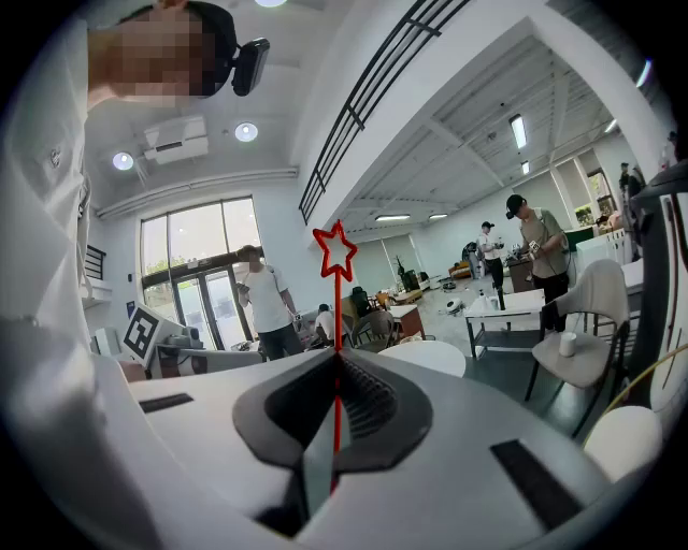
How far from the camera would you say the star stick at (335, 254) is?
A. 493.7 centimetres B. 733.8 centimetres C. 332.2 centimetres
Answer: A
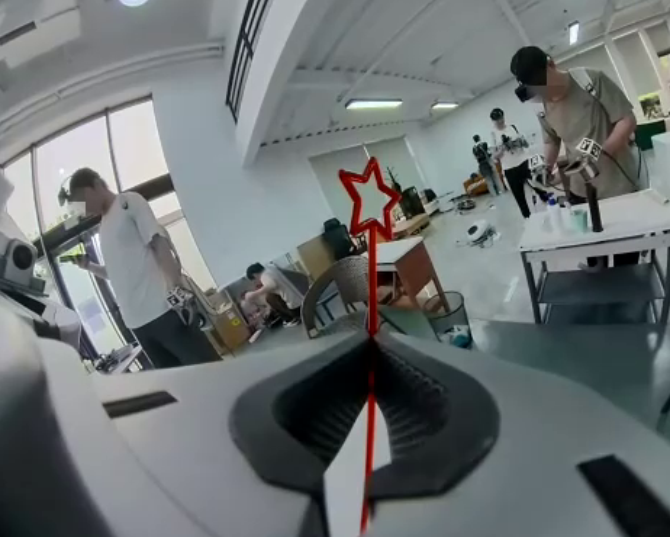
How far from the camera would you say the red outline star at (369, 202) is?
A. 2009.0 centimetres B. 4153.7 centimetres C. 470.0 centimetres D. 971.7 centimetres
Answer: C
